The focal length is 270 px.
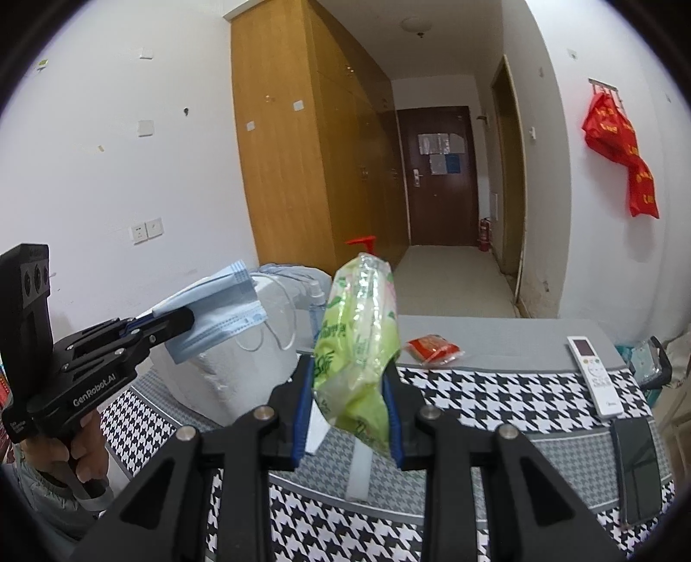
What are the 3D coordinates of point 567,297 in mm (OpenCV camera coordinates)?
(1116, 15, 988)

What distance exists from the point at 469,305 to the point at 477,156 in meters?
2.306

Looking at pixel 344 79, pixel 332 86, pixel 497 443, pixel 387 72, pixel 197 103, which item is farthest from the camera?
pixel 387 72

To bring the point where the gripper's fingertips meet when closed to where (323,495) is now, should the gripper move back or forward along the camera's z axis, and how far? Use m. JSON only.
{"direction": "forward", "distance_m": 0.089}

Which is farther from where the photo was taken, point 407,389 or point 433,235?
point 433,235

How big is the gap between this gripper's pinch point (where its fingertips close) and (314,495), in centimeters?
20.1

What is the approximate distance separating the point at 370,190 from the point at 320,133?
2.946 ft

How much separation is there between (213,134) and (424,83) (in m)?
3.129

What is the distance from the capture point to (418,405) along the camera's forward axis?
0.086 meters

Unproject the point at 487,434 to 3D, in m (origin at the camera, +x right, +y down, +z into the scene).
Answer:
(0.047, 0.046, 0.069)

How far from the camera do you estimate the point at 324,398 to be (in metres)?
0.101

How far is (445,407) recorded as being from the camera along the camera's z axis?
1.012 ft

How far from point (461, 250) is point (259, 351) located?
11.505 ft

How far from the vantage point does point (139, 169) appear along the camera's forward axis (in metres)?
0.859

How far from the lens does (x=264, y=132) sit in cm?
133.4

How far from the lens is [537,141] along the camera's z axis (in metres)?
1.074

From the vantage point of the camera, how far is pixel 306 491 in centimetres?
22.4

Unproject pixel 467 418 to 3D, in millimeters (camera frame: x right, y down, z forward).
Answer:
(152, 156, 282)

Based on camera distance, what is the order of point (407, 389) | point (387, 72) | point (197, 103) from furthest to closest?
1. point (387, 72)
2. point (197, 103)
3. point (407, 389)

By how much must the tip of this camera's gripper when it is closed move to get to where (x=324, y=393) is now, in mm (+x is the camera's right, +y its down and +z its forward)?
(-10, 3, -28)

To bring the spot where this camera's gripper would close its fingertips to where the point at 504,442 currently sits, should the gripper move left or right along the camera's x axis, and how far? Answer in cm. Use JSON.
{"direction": "right", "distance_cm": 4.7}

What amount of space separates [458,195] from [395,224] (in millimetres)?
1184

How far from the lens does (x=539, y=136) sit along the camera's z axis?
40.50 inches

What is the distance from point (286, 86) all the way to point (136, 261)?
1.244 m

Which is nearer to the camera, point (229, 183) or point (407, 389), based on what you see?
point (407, 389)

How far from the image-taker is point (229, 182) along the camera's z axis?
142.7cm

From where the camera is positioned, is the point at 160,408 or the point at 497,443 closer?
the point at 497,443
